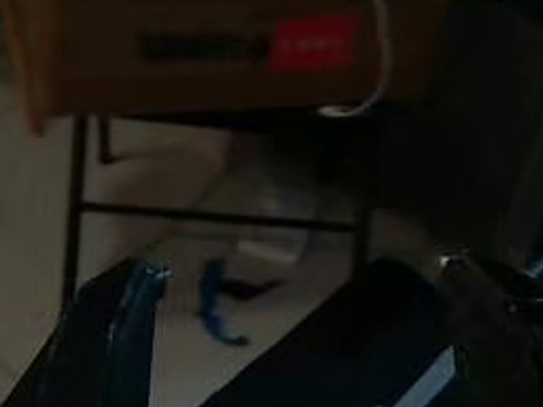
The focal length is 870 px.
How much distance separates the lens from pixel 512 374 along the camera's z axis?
3.43 inches

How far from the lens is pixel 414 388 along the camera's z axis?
3.545ft

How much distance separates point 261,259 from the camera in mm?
1243

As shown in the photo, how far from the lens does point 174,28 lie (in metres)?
0.840

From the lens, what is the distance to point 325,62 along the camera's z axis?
898mm

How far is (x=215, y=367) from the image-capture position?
107.8cm

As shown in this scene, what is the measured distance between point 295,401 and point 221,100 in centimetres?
38.7

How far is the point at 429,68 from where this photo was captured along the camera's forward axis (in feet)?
3.111

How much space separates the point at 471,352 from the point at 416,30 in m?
0.848

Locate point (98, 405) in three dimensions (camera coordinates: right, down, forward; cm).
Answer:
(-1.6, 1.8, 7.7)

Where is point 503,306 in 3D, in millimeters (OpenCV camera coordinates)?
(24, 11, 91)

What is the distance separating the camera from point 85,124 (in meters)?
1.048

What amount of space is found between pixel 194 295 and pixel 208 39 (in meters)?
0.433

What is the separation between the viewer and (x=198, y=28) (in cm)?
84.5

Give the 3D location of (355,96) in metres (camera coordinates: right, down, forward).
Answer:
(0.091, -0.117, 0.931)

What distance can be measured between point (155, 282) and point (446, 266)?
3.7cm

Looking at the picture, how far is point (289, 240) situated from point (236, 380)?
0.275m
